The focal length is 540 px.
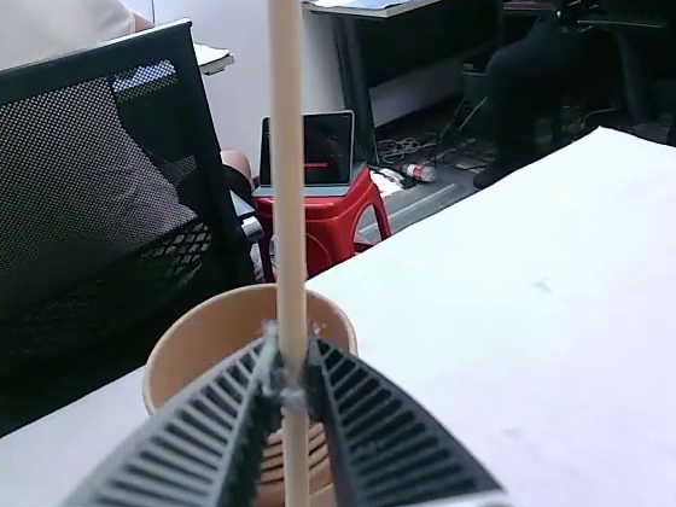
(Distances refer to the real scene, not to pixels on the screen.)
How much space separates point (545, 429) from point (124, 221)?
0.565 metres

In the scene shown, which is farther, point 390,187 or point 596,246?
point 390,187

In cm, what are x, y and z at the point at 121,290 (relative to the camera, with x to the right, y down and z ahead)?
(-30.0, 5.1, 74.9)

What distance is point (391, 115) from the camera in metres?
2.826

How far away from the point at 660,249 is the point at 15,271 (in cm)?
70.8

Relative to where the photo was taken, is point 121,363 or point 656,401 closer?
point 656,401

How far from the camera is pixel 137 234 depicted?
73.1 centimetres

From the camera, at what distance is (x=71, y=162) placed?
638 millimetres

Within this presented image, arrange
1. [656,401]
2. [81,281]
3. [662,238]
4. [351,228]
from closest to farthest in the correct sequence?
[656,401], [662,238], [81,281], [351,228]

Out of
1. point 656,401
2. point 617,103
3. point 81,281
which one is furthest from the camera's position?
point 617,103

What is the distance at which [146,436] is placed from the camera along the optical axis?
0.301 ft

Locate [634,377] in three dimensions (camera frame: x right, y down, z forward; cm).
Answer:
(20.3, 8.5, 38.4)

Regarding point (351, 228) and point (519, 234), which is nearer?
point (519, 234)

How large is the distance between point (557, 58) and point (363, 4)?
0.754m

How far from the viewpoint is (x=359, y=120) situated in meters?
2.568

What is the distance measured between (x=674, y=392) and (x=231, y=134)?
225.4 centimetres

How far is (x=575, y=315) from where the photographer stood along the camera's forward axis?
44.1cm

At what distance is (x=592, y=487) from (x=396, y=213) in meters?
1.914

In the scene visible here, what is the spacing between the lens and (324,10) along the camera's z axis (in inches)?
89.32

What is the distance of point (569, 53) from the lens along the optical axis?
1.868 m

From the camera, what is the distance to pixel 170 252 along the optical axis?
0.765 meters

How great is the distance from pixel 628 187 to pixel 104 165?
23.54 inches

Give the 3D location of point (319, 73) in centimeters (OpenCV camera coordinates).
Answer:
(-8.7, -83.9, 251.8)
